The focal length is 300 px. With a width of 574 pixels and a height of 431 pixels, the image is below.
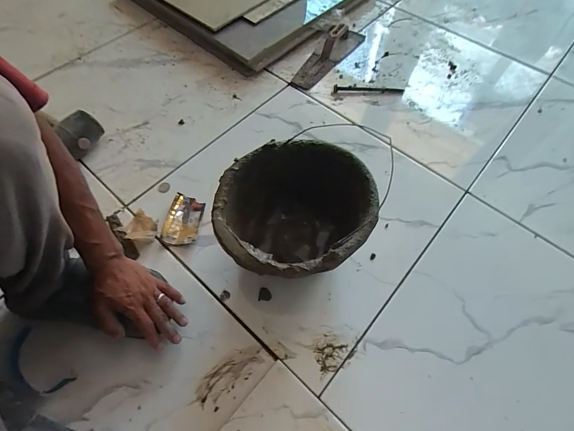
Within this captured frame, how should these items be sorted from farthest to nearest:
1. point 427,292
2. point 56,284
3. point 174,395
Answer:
point 427,292
point 174,395
point 56,284

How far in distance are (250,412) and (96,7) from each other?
47.95 inches

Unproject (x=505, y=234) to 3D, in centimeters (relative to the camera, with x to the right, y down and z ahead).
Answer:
(43.2, 3.8, 59.7)

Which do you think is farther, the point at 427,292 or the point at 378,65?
the point at 378,65

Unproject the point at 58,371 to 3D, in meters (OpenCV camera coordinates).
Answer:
(-0.358, 0.245, 0.473)

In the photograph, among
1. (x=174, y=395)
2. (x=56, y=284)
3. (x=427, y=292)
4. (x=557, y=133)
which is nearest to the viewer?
(x=56, y=284)

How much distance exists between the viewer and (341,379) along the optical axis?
47.3 centimetres

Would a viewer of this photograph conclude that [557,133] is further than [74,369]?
Yes

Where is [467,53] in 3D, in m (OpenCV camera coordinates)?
(0.519, -0.464, 0.867)

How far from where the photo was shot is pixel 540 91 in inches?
31.47

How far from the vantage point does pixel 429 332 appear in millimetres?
507

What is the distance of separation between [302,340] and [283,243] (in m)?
0.172

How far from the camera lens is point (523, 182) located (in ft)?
2.157

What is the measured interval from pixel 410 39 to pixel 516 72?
0.306 meters

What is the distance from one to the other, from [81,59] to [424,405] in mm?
1130

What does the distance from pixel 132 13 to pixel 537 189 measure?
3.933 ft

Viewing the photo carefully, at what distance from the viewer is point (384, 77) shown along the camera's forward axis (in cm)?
81.3

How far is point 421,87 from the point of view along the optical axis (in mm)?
799

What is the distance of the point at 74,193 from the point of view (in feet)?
1.319

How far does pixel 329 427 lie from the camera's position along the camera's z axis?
43.6cm

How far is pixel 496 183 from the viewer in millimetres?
653

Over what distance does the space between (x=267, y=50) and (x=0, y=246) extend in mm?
731

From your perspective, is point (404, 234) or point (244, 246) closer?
point (244, 246)
